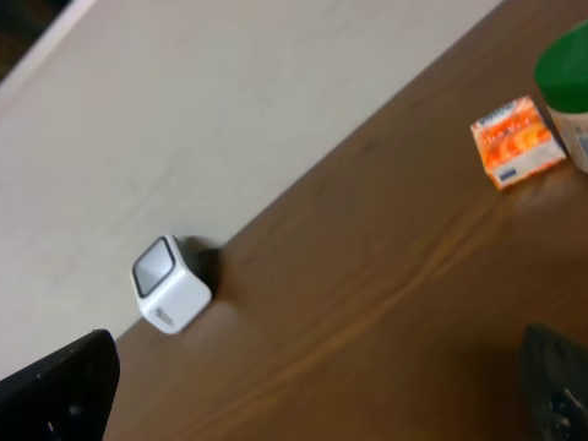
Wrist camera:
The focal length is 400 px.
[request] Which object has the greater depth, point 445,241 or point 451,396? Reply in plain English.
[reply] Point 445,241, by depth.
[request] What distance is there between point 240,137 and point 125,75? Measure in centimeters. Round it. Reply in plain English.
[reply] Close to 17 cm.
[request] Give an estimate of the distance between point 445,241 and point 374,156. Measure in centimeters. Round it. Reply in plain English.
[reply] Estimated: 20 cm.
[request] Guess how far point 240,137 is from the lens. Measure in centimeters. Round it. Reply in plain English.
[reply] 58 cm from the camera.
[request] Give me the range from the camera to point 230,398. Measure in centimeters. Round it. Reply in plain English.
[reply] Approximately 38 cm.
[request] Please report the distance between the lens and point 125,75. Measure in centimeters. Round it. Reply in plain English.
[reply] Somewhere near 53 cm.
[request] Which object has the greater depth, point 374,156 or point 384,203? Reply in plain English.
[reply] Farther: point 374,156
